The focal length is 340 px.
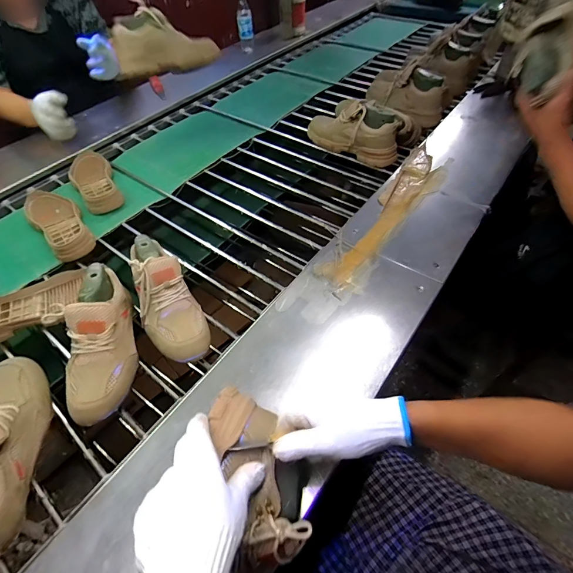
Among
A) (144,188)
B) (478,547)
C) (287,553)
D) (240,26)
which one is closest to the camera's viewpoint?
(287,553)

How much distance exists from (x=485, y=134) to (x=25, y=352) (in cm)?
144.7

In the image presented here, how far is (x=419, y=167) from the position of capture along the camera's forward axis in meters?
0.864

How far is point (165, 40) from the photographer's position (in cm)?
88.8

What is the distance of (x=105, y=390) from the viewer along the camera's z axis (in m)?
0.509

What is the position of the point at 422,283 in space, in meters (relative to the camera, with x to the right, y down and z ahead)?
(0.254, -0.005, 0.635)

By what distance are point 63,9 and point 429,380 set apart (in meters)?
1.825

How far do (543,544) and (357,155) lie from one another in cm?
121.3

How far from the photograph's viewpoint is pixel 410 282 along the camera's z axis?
640 millimetres

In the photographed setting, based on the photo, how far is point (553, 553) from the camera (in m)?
0.940

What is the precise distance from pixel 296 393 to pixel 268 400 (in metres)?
0.045

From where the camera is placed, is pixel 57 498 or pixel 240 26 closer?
pixel 57 498

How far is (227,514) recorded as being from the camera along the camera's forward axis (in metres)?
0.305

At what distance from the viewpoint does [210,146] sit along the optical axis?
3.507 feet

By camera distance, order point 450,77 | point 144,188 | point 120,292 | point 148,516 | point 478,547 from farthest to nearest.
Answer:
point 450,77 → point 144,188 → point 120,292 → point 478,547 → point 148,516

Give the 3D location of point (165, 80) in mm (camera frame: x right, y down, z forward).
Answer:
(-479, -815, 1342)

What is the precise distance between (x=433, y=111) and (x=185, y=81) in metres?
0.940

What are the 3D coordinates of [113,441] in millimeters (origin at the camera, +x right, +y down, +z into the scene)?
(-412, 369, 807)

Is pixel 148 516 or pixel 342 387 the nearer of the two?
pixel 148 516

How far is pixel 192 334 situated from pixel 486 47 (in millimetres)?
1373

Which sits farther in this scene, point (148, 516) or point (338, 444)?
point (338, 444)

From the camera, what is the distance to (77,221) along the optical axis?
0.800 metres

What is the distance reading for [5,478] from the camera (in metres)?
0.440
